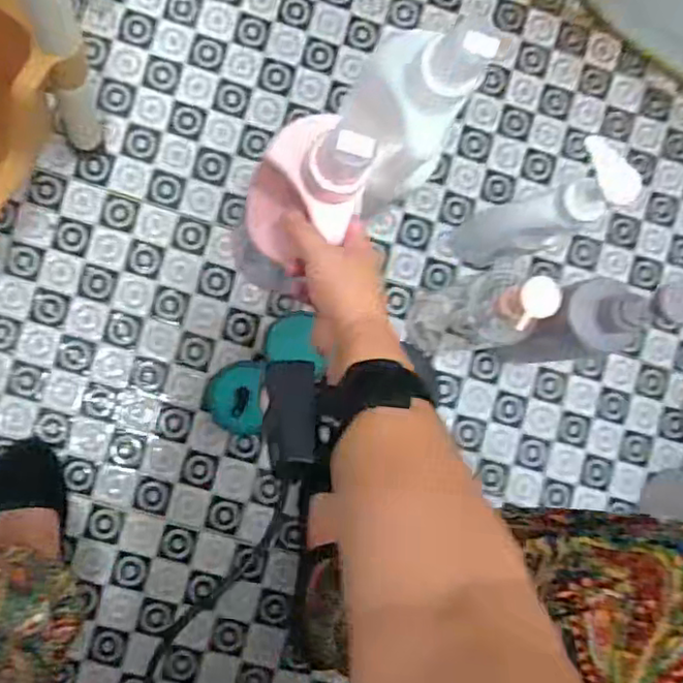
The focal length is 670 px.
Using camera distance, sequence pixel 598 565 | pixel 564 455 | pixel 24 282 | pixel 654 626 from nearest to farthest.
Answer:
pixel 654 626 < pixel 598 565 < pixel 24 282 < pixel 564 455

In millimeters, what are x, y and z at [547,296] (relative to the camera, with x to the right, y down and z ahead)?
(150, -33, 529)

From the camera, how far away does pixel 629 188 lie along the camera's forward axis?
0.552 meters

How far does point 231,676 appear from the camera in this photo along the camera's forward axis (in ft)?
2.117

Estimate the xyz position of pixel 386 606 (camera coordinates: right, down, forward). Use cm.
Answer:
(2.0, 12.3, 31.1)

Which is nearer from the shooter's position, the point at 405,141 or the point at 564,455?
the point at 405,141

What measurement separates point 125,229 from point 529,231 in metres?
0.383

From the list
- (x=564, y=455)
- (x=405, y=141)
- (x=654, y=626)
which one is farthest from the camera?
(x=564, y=455)

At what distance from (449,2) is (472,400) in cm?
43.4

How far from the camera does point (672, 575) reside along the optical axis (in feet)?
1.037

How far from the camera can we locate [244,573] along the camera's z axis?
660 mm

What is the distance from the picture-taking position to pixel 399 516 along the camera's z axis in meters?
0.331

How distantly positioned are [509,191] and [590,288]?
0.216 meters

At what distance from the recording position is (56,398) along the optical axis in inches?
24.46

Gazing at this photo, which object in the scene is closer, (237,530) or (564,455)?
(237,530)

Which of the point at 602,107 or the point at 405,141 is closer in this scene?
the point at 405,141

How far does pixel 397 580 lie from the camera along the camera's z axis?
1.031ft

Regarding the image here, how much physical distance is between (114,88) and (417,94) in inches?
13.44

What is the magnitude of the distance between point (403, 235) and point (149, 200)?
26.9cm

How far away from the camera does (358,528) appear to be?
1.117 feet

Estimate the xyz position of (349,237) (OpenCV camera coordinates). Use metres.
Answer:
(0.003, -0.073, 0.477)

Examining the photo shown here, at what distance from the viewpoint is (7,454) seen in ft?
1.975

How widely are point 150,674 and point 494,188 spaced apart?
0.615 metres
